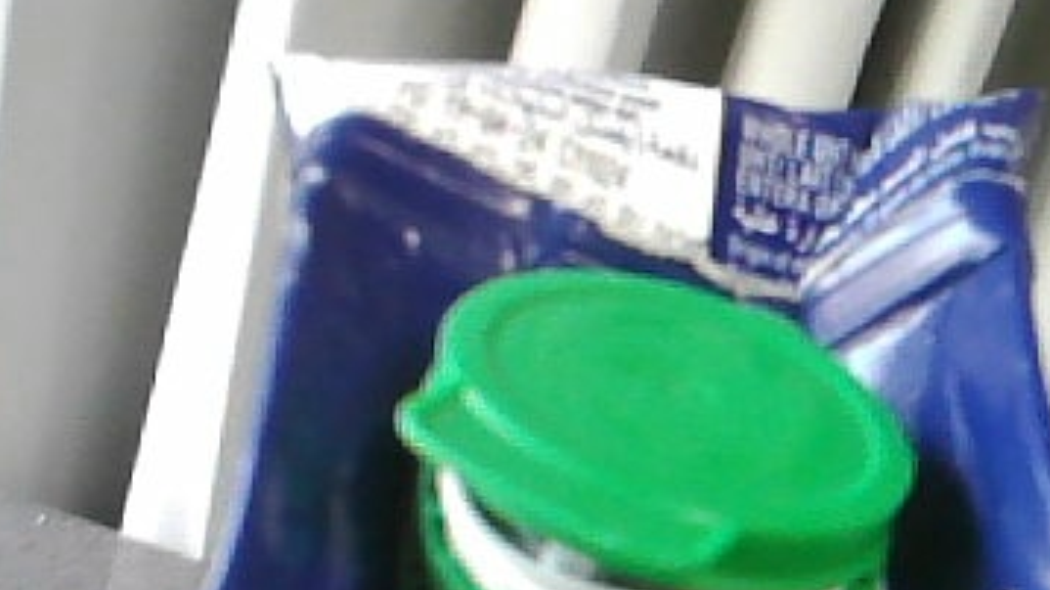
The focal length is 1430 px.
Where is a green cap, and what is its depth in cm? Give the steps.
Position in the image: (658, 427)
Opposite edges: (437, 353), (894, 514)
Apparent span = √((894 - 437)² + (514 - 353)²) = 485 px
True span ≈ 2.6 cm
Distance = focal length × true span / apparent span = 1430 × 2.6 / 485 = 7.7 cm
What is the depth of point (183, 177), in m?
0.63
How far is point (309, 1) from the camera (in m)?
0.55
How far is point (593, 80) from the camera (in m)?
0.10
